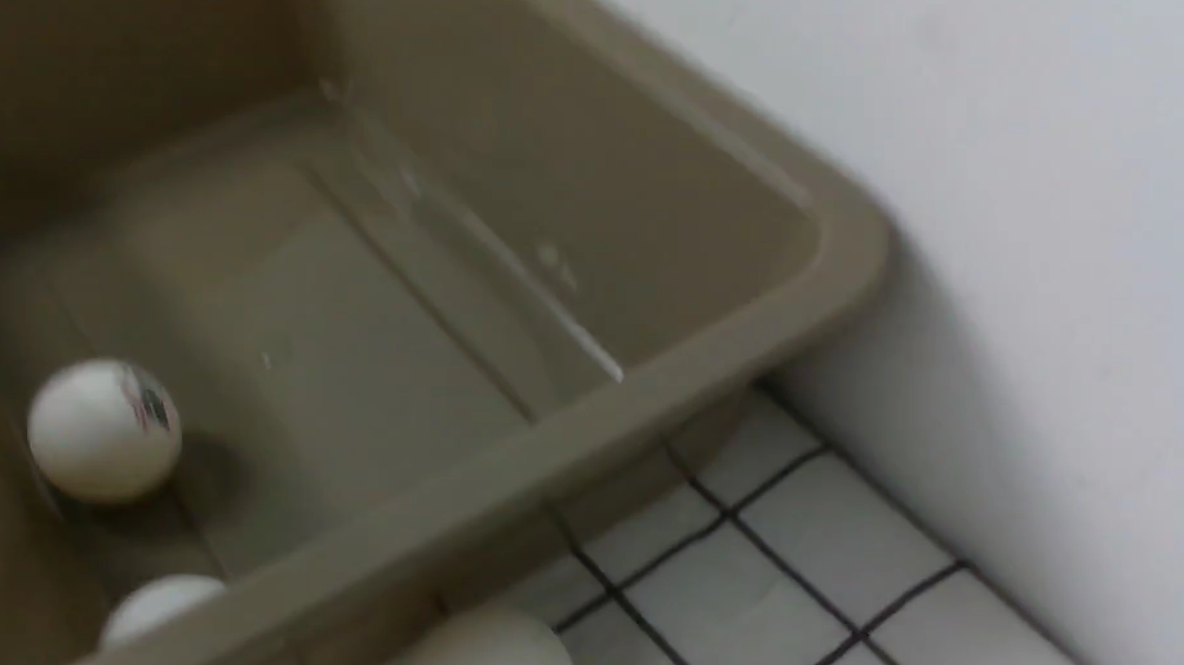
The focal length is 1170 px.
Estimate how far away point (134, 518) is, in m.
0.34
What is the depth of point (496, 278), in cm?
39.1
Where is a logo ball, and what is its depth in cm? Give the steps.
Location: (102, 430)
Edges: (27, 431), (182, 431)
Apparent size = 182 - 27 = 155 px
Real size: about 4.1 cm
Distance from the camera = focal length * real size / apparent size = 1170 * 4.1 / 155 = 30.9 cm
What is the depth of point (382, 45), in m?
0.42
